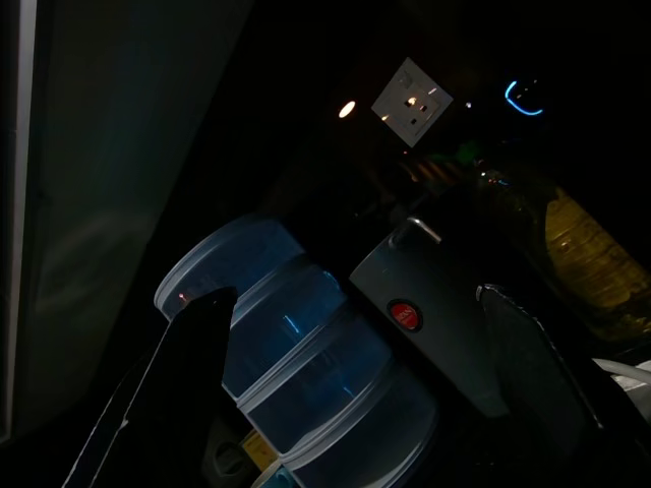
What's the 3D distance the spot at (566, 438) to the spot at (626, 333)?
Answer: About 0.452 meters.
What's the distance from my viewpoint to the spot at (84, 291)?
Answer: About 0.856 meters.
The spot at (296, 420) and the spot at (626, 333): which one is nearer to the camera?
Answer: The spot at (626, 333).
